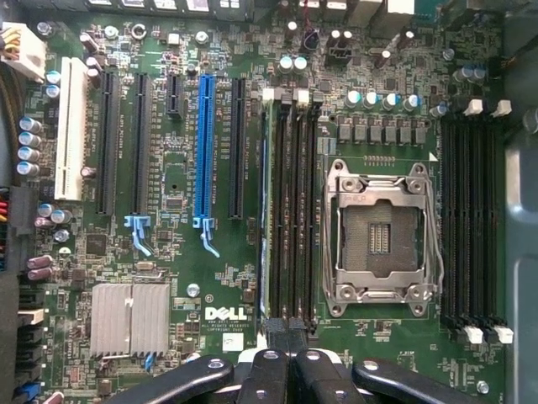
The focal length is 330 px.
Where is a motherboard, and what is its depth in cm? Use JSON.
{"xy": [294, 164], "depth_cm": 21.8}
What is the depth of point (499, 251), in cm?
22.9
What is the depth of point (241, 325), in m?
0.214
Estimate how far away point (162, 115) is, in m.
0.217
